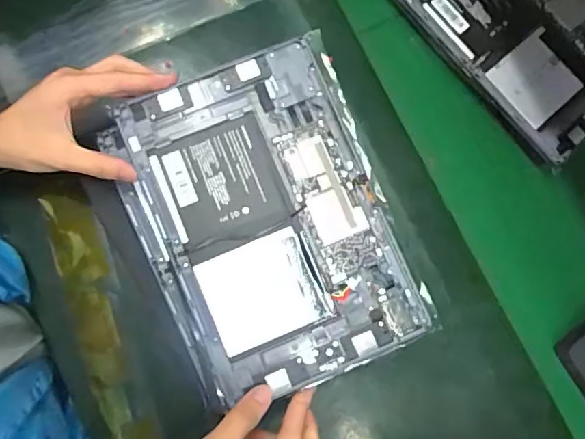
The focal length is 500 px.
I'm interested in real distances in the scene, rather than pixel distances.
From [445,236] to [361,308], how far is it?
6.05 inches

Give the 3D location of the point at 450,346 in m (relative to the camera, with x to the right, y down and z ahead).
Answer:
(0.152, 0.122, 0.486)

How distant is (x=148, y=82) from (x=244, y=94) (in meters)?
0.075

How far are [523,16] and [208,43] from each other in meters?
0.320

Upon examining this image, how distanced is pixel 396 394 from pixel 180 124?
0.317 metres

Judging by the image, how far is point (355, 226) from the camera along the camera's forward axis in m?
0.397

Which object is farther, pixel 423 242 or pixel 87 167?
pixel 423 242

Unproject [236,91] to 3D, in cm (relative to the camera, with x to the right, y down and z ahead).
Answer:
(-4.6, -10.4, 40.6)

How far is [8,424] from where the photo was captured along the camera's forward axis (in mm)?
335

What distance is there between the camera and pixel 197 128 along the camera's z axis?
0.403 m

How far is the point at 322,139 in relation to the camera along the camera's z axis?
40.3 cm

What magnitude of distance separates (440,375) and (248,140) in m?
0.287

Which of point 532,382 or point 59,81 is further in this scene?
point 532,382

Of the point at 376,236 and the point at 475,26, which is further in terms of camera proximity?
the point at 475,26

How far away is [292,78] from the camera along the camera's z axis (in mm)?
409

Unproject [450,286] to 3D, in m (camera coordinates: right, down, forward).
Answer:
(0.153, 0.065, 0.491)

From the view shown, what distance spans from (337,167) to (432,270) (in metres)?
0.162

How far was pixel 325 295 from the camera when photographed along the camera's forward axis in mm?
390

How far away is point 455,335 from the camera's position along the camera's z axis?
0.487m

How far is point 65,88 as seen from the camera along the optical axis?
37.4 cm

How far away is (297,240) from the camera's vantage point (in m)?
0.393
